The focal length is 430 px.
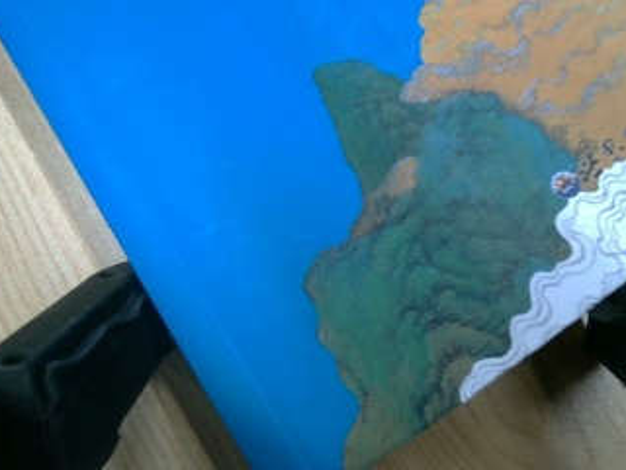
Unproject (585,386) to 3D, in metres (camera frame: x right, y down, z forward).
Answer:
(0.061, 0.034, 0.091)

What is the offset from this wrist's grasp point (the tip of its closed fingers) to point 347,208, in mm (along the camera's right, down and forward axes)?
(-9, -11, -36)

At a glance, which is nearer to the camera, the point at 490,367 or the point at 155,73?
the point at 490,367

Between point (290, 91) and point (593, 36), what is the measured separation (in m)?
0.055

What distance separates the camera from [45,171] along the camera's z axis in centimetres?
10.9

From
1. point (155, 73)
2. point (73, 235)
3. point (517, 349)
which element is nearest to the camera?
point (517, 349)

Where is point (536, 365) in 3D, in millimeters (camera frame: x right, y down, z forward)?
(50, 29, 92)

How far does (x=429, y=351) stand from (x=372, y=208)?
26 mm

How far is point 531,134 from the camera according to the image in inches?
2.73

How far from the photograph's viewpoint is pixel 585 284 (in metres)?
0.063

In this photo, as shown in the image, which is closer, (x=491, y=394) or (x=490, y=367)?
(x=490, y=367)

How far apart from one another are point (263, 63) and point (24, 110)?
72mm

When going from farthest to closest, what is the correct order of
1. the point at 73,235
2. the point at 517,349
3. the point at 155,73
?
1. the point at 73,235
2. the point at 155,73
3. the point at 517,349

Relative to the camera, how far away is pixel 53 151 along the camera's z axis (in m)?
0.111

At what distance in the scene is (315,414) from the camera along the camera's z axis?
0.231ft

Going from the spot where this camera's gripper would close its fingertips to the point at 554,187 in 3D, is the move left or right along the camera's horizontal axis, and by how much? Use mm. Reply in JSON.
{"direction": "right", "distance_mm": 24}

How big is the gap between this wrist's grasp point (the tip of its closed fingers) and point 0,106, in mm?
105

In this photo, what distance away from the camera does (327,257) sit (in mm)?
75

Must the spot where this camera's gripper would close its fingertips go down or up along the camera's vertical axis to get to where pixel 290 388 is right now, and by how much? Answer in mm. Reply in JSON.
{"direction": "down", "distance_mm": 19}

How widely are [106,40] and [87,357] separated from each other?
0.062m

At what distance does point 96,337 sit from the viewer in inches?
2.57

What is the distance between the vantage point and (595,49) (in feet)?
0.229

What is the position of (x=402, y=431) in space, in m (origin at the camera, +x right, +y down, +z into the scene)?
(0.014, 0.032, 0.068)

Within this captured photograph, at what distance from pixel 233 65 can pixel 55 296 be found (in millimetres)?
67

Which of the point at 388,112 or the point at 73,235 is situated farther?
the point at 73,235

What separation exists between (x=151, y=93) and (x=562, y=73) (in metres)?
0.075

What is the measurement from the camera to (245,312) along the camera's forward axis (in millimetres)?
75
